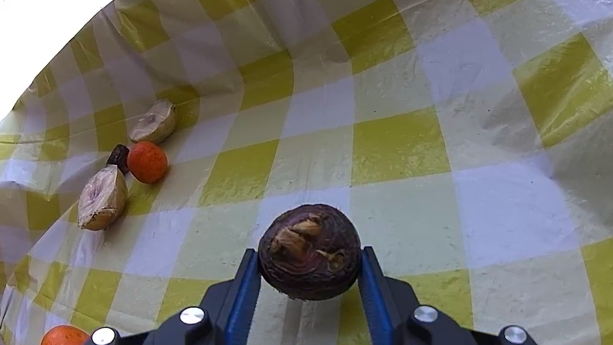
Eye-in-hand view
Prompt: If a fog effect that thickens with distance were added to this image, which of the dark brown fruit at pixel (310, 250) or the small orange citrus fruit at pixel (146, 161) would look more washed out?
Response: the small orange citrus fruit

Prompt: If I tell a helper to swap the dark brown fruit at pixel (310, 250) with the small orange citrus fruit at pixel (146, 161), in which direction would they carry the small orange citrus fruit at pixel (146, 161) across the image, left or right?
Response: right

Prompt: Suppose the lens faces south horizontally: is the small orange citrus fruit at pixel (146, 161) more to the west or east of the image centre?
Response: east

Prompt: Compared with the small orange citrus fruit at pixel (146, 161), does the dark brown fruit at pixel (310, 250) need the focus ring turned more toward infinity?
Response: no

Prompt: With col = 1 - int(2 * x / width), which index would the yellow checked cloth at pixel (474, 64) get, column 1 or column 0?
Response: column 0

